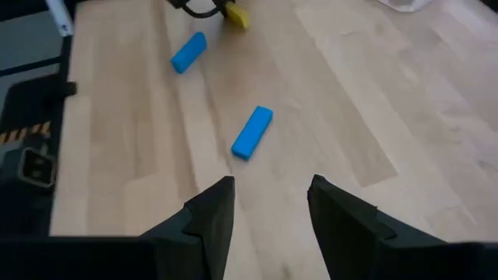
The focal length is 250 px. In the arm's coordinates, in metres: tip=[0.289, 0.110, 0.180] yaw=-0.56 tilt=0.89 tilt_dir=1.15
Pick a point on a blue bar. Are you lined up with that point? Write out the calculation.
Blue bar: at (253, 131)
Where the gripper would land if lowered straight down: (289, 244)
Offset right in the picture ≈ -0.036 m
Offset up in the picture ≈ 0.135 m
Picture right, in the arm's axes = (cos(yaw), sin(yaw)) = (cos(-0.56), sin(-0.56)) = (0.847, -0.531)
Picture up, in the arm's axes = (-sin(yaw), cos(yaw)) = (0.531, 0.847)
Move = offset right · picture right + offset up · picture up = -0.036 · (0.847, -0.531) + 0.135 · (0.531, 0.847) = (0.041, 0.133) m
Target = tip + move = (0.289, 0.110) + (0.041, 0.133) = (0.330, 0.243) m
Length of the move = √(0.041² + 0.133²) = 0.139 m
Lined up (within 0.02 m)? 0.139 ≥ 0.02, so no
